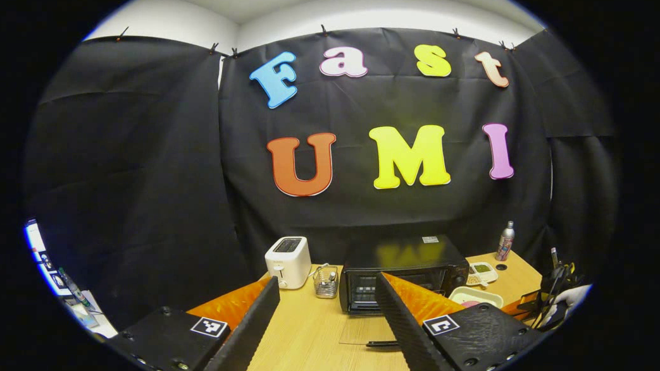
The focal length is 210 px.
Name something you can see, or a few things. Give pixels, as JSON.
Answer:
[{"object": "wooden worktop", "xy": [312, 347]}]

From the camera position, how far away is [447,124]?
0.762 meters

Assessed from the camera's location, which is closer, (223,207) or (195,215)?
(195,215)

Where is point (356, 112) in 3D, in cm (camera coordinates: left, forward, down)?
(-11.4, 81.4, -35.9)

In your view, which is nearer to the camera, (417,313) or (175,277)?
(417,313)

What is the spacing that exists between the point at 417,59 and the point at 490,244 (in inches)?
42.42

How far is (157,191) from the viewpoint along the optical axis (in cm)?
54.9

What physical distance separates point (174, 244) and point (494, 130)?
1.479 meters

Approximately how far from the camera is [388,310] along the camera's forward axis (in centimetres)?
10.5

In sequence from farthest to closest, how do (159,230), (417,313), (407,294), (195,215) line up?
(195,215) → (159,230) → (407,294) → (417,313)

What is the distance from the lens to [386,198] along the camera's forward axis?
0.796 metres

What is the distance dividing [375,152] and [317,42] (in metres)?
0.729

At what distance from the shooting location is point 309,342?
1.155 feet

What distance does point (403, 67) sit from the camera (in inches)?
29.91

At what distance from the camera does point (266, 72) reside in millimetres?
835

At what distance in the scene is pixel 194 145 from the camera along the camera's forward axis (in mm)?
692

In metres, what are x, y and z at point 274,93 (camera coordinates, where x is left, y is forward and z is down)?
(0.262, 0.845, -0.496)

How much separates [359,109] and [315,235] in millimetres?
645
